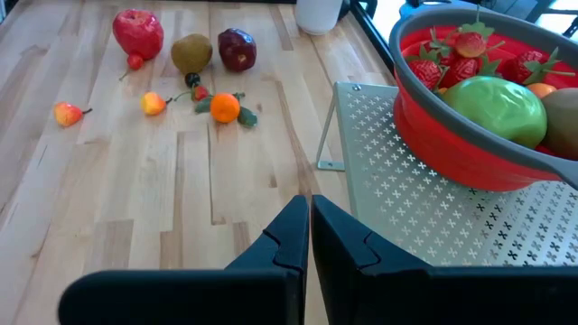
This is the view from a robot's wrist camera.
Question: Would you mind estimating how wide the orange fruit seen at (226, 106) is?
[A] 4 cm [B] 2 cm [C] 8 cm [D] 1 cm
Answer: A

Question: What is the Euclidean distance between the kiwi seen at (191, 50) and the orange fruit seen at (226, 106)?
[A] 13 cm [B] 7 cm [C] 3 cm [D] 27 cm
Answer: A

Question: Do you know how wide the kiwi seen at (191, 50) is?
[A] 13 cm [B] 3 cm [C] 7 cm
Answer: C

